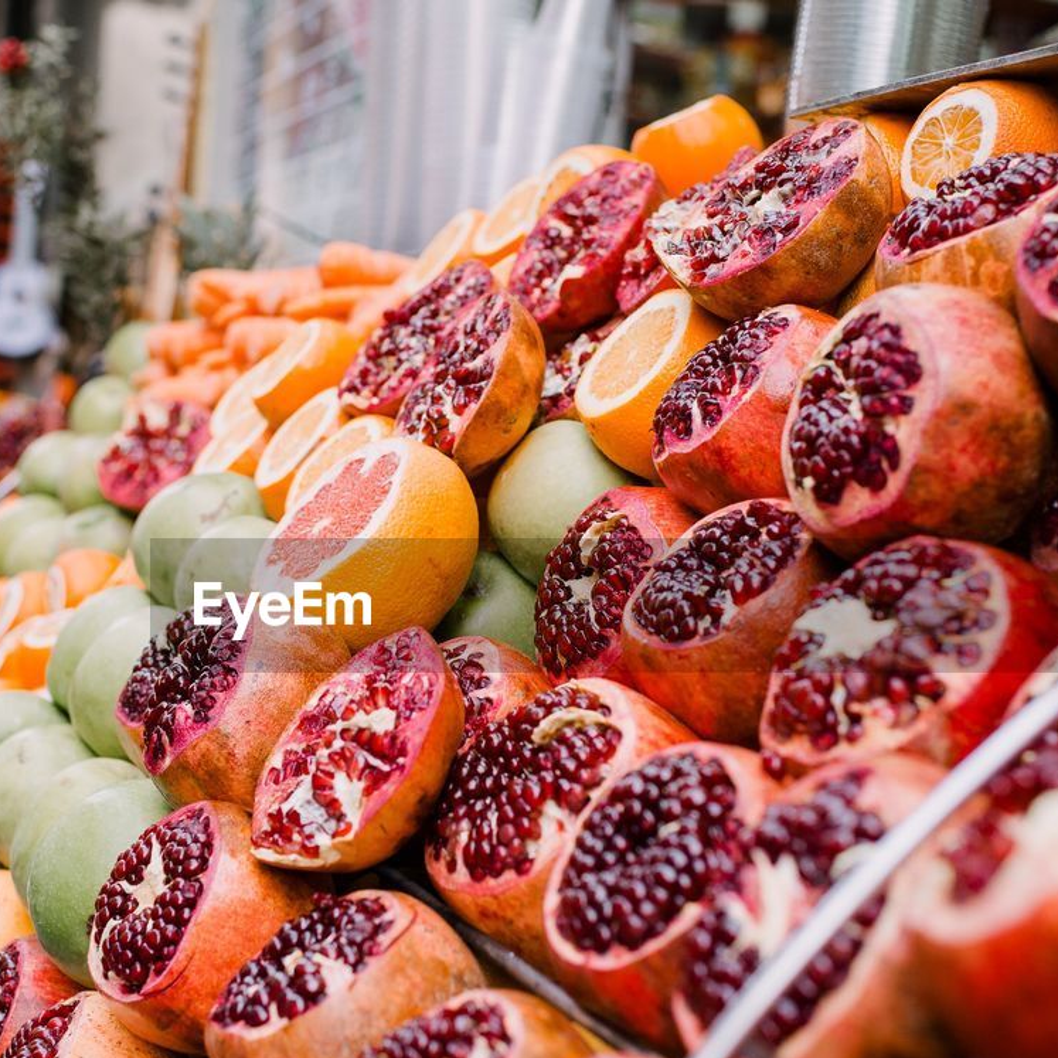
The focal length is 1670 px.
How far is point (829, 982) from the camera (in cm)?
41.0
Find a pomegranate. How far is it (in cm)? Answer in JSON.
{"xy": [850, 976], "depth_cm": 40.6}
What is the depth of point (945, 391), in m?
0.480
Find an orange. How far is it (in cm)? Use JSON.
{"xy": [378, 538], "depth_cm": 64.0}
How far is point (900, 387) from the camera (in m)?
0.491
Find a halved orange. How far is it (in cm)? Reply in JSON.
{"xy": [640, 376], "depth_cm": 64.6}
